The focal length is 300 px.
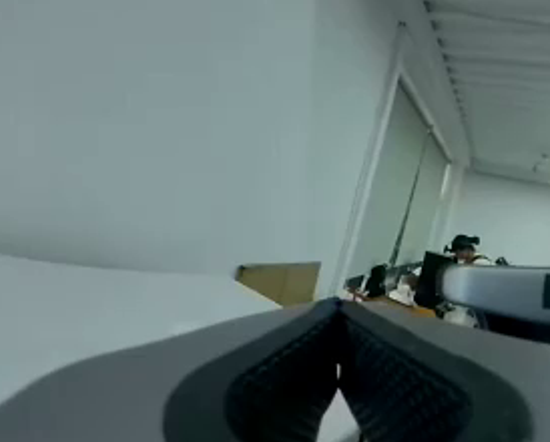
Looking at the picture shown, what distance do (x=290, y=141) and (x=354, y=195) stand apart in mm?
748

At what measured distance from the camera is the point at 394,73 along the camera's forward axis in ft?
5.613

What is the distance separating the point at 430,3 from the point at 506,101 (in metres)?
1.499

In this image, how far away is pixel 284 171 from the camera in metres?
1.254

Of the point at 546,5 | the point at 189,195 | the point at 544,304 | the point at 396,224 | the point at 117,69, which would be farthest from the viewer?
the point at 396,224

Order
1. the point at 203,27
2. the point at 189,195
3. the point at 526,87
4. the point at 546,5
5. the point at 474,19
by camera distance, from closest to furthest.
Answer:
the point at 203,27, the point at 189,195, the point at 546,5, the point at 474,19, the point at 526,87

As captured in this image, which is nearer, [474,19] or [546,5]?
[546,5]

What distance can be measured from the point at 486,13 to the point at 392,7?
68.7cm

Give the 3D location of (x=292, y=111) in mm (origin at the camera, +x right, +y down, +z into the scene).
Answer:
(60, -440, 1170)

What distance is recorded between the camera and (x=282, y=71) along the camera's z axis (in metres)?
1.058

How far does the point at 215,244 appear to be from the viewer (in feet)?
3.590

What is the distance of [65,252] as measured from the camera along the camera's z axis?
71.7 centimetres

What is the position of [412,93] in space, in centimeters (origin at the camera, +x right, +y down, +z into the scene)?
(124.0, -114.8, 239.2)

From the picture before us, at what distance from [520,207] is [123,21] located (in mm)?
4736

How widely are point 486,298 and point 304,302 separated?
1510mm

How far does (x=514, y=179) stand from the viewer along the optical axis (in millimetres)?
3440

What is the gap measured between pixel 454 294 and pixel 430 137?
3647mm

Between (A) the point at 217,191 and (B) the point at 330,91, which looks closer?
(A) the point at 217,191

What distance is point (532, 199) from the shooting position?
10.900ft

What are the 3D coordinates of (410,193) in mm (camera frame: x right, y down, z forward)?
(1518, -271, 3184)

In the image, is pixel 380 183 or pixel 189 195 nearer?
pixel 189 195

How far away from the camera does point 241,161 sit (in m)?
1.069

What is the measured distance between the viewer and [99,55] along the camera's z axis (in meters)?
0.622
